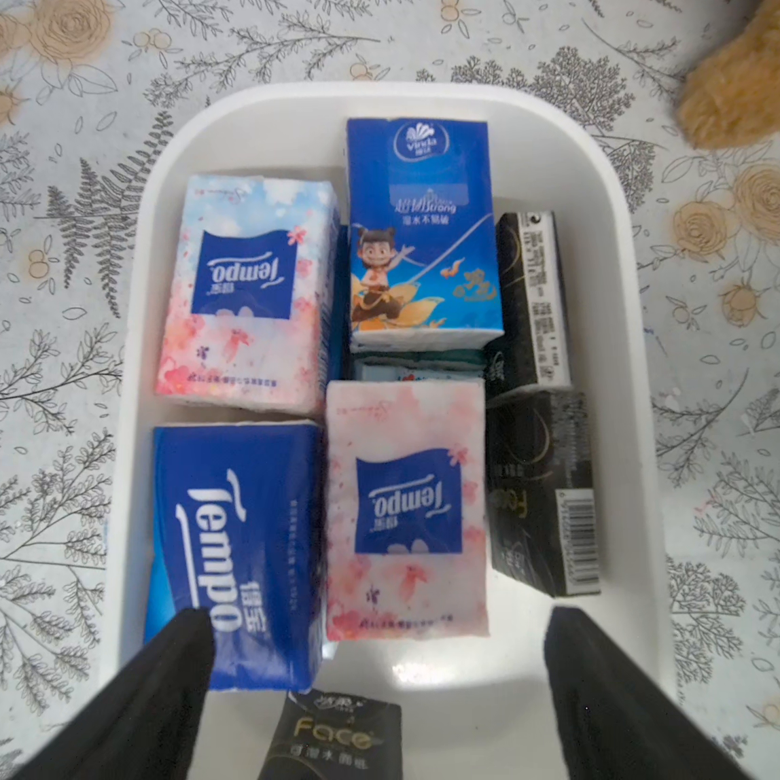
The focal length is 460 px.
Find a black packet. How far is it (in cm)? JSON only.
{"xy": [333, 736], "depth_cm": 15.3}
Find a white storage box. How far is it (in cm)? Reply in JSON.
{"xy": [630, 360], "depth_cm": 14.6}
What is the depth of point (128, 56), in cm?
23.1
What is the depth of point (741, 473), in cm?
20.6
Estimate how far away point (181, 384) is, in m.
0.14
